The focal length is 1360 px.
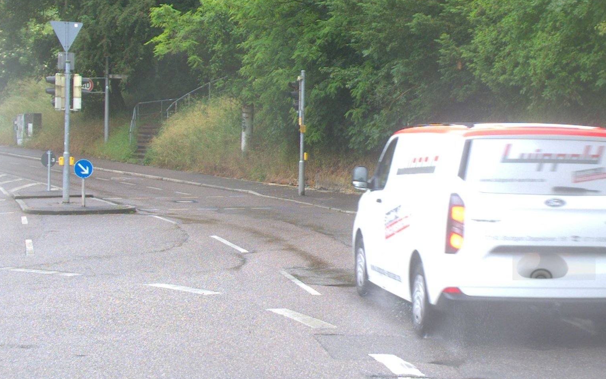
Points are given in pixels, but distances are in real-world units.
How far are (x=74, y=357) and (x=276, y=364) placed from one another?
1706 mm

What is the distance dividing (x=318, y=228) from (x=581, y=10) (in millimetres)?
7146

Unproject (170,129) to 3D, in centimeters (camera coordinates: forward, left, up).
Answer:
(5392, 522, 233)

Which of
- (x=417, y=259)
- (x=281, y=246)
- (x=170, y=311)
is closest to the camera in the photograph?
(x=417, y=259)

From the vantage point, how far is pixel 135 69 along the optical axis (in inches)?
2137

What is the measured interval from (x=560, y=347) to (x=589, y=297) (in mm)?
813

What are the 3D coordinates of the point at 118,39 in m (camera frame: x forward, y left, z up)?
(53.55, 7.22, 5.83)

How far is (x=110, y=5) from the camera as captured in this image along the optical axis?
54.2m

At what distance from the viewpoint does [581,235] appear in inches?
430

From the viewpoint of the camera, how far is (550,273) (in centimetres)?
1095

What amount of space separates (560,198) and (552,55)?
11.7m

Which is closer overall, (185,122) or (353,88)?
(353,88)

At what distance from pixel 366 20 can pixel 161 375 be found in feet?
67.7

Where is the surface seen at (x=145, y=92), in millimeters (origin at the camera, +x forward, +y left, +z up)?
(56669, 6540, 3983)

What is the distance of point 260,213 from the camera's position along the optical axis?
3135cm

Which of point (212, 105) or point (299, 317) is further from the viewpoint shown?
point (212, 105)

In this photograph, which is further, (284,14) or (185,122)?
(185,122)

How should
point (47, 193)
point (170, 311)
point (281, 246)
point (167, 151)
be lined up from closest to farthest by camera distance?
point (170, 311)
point (281, 246)
point (47, 193)
point (167, 151)

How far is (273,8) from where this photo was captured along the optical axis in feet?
119

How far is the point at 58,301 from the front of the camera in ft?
50.2

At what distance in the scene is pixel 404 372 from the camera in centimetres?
1040

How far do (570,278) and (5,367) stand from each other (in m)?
4.53

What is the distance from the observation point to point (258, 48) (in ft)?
127
